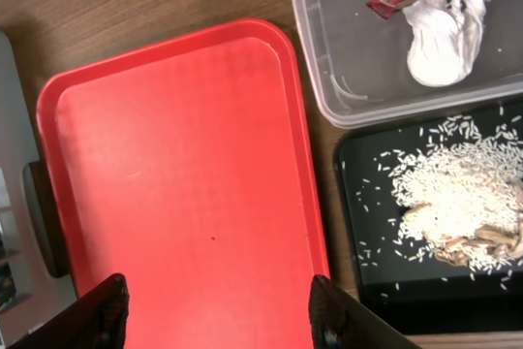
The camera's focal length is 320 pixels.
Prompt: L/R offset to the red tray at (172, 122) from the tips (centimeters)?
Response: 5.0 cm to the left.

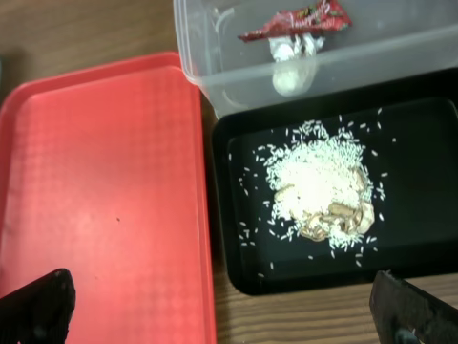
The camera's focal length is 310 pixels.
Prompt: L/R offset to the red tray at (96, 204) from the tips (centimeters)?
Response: 15.9 cm to the left.

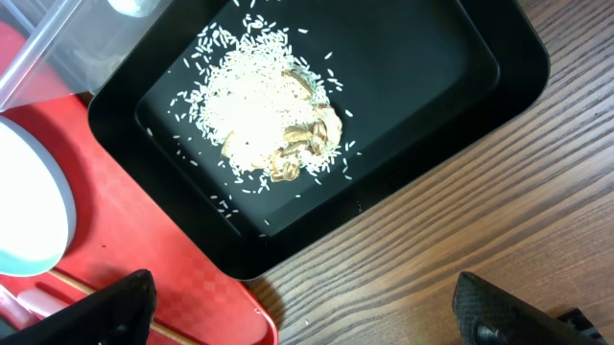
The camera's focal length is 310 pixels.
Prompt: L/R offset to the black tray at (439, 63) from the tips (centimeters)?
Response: 9.4 cm to the right.

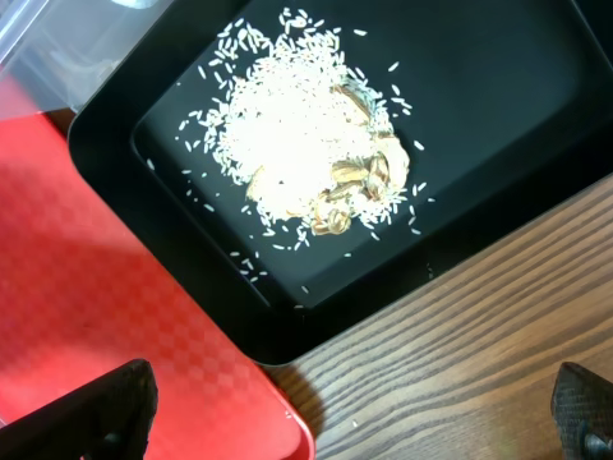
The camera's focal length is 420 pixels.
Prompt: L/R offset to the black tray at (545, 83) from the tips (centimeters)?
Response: 9.9 cm to the right.

